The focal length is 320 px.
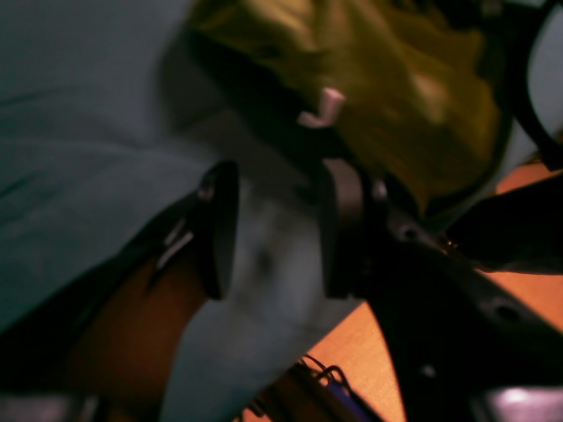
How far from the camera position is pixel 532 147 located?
0.281 m

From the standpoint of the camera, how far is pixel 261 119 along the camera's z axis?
22.1 cm

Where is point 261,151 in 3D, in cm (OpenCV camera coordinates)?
(-1.3, -4.0, 21.8)

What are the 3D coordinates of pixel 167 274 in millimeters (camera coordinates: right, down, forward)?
(-28, 15, 78)

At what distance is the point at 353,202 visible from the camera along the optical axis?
0.294 ft

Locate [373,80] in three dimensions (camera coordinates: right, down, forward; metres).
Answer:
(0.052, -0.075, 0.181)

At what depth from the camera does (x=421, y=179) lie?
203 mm

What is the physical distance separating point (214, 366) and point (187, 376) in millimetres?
16

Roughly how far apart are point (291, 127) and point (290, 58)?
0.050m

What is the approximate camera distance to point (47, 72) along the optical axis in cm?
19.4

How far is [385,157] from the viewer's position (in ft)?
0.652

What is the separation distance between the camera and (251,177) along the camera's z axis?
21.4cm

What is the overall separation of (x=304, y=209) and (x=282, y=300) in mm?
63

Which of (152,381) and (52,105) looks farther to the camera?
(52,105)

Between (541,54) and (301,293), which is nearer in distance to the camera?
(301,293)

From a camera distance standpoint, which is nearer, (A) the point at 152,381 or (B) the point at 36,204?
(A) the point at 152,381

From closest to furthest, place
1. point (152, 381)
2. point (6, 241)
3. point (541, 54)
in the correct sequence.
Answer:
point (152, 381), point (6, 241), point (541, 54)

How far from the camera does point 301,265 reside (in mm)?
214

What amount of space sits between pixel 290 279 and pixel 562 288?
1.466 m

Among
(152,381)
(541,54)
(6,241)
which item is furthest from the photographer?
(541,54)

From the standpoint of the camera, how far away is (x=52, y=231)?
0.184 m

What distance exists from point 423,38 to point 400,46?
0.072 ft
